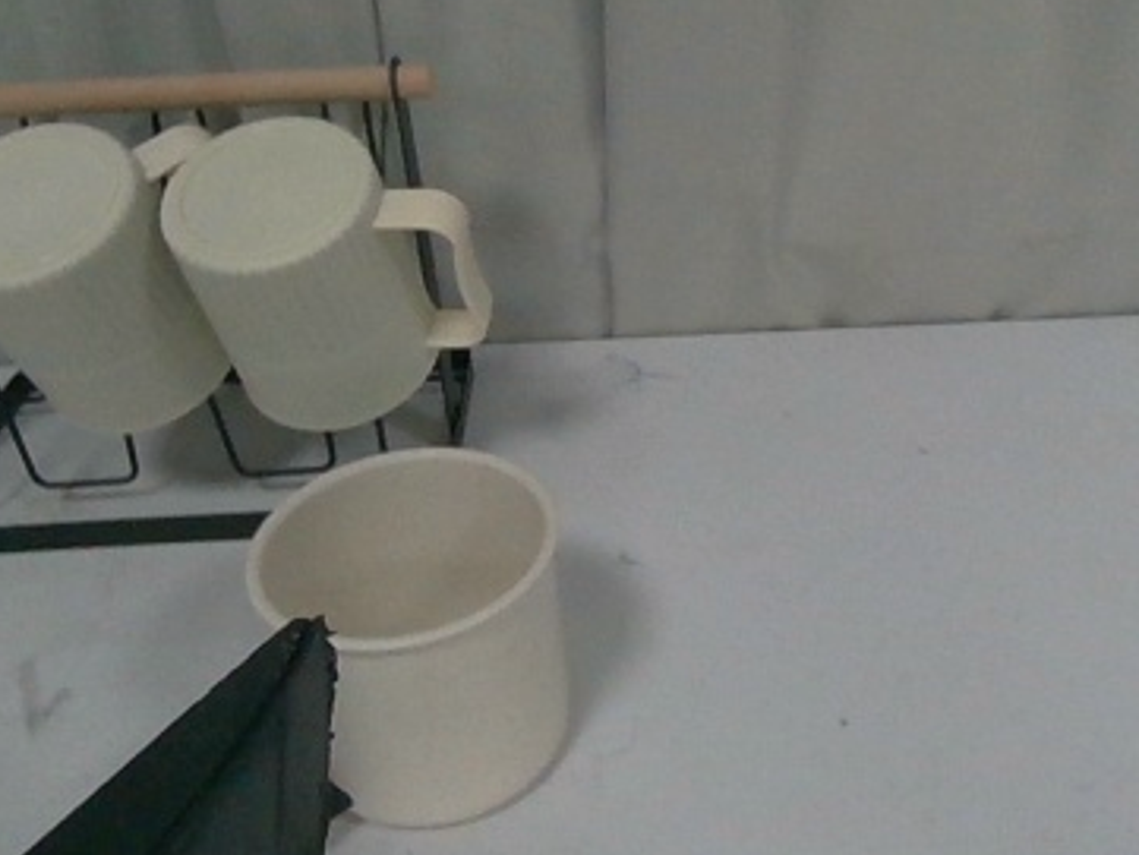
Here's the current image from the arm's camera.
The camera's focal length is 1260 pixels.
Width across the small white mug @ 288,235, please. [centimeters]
9.3 cm

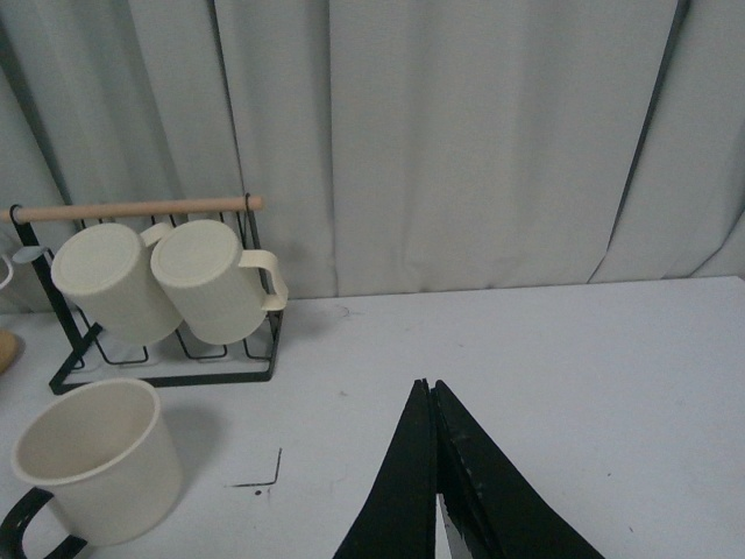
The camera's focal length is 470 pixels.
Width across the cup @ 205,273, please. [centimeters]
8.3 cm

